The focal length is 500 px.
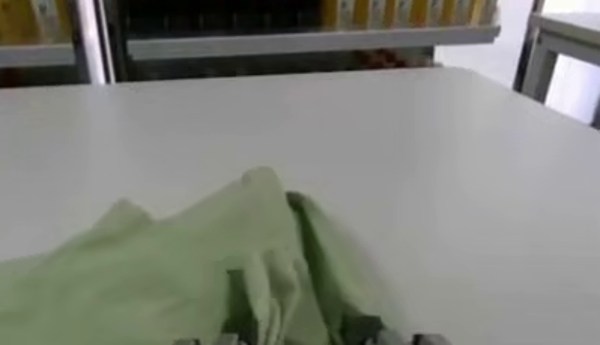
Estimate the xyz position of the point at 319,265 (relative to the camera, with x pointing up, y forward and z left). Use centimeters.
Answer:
(-4.8, 25.4, -1.0)

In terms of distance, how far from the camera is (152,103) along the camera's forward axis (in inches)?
19.89

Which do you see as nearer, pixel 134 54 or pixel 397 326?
pixel 397 326

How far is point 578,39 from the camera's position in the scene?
1005 mm

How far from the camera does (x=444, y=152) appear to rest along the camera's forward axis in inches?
16.86

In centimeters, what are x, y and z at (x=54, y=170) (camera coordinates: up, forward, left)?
(0.1, 37.2, 18.5)

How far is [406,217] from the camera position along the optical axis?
33.3cm

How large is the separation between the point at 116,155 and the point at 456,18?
3.428ft

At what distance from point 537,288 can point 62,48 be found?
984 mm

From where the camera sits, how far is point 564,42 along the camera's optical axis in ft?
3.397

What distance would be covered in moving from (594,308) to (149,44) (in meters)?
0.956

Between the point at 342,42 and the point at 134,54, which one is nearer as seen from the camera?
the point at 134,54

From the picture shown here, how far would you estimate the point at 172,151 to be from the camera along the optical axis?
1.347 feet

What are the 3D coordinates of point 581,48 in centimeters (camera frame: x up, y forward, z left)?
(23.6, 99.8, -54.5)

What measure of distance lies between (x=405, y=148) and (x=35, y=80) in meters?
1.055

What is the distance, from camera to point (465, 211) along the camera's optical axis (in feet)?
1.121

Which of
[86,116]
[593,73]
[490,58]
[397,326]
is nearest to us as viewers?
[397,326]

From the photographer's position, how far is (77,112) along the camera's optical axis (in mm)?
476

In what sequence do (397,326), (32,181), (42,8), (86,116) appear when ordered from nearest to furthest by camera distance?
(397,326)
(32,181)
(86,116)
(42,8)

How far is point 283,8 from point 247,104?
2.189 feet

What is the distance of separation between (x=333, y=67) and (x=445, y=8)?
358 millimetres

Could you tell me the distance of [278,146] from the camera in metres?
0.425
